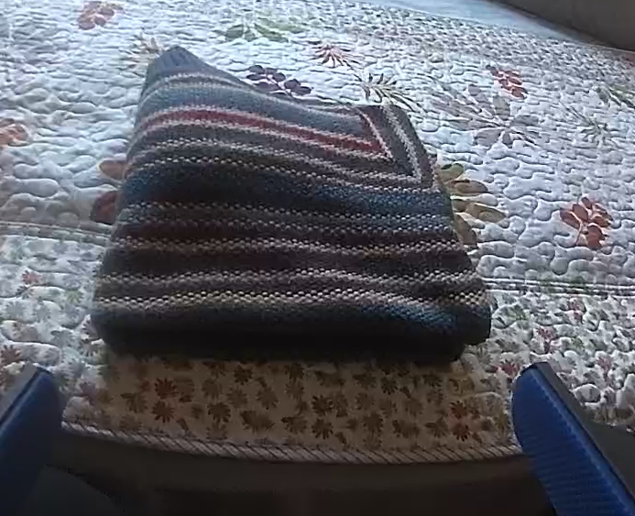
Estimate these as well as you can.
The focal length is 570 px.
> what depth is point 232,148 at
From the look of it, point 232,148 is 40.1cm from the camera.
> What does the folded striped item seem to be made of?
It seems to be made of knitted yarn.
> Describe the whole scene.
A folded knit item with blue, grey, cream and reddish stripes rests on a pale quilted cover printed with flowers and leaves. The blue tips of a gripper reach in from the lower left and lower right corners.
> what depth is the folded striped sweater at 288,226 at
The picture puts the folded striped sweater at 288,226 at a depth of 39.3cm.
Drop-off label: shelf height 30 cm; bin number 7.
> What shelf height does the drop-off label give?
The label gives a shelf height of 30 cm.
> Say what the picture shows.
A folded, striped knit garment lies on a quilted floral cover, with two blue gripper fingers at the lower edges.
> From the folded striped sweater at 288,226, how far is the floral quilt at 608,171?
A straight line from the folded striped sweater at 288,226 to the floral quilt at 608,171 would be 49.0cm long.
